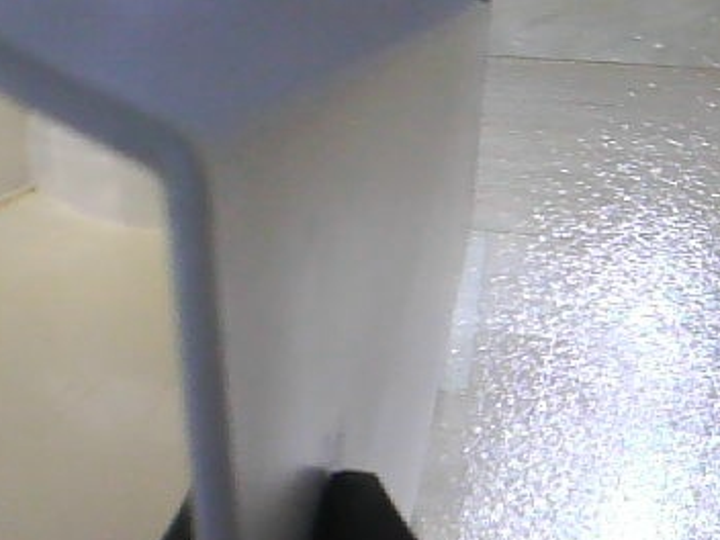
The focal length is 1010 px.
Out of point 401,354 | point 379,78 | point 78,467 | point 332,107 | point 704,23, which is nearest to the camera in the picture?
point 332,107

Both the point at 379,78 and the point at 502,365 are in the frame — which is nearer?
the point at 379,78

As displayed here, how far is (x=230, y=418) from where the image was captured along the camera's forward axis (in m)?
0.08

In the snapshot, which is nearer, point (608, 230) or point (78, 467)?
point (78, 467)

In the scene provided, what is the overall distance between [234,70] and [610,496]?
690 mm

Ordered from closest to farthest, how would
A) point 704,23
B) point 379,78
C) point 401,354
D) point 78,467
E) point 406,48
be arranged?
point 379,78 → point 406,48 → point 401,354 → point 78,467 → point 704,23

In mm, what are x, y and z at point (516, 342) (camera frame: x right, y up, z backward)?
(113, -53, -746)

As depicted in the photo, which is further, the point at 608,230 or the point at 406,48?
the point at 608,230

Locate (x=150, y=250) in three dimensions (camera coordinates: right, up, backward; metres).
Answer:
(-0.117, 0.011, -0.557)

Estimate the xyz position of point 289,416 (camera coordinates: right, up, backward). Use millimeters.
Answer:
(-7, -15, -102)

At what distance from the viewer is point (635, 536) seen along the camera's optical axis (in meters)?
0.73

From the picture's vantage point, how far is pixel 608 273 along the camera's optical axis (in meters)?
0.73

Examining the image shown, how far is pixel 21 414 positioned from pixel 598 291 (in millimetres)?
477

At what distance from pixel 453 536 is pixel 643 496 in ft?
0.45

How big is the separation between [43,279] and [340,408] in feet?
1.25

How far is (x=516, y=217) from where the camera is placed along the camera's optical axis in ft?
2.44

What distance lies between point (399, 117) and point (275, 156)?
0.07 metres

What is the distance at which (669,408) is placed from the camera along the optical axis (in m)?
0.72

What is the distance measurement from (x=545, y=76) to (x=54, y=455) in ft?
1.66

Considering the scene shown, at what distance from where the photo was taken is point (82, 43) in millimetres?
88

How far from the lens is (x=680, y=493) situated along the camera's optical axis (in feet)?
2.38

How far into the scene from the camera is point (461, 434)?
755 millimetres

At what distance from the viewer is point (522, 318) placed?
0.74 meters
